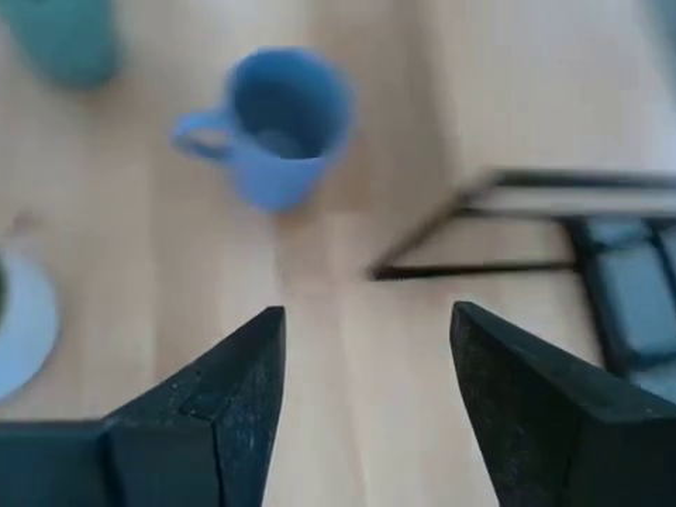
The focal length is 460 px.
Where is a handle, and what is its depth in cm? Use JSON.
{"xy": [195, 120], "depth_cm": 29.5}
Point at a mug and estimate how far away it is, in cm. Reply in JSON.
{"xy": [283, 114], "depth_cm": 36.2}
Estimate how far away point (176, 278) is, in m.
0.34
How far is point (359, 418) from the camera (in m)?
0.35
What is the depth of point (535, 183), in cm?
23.4
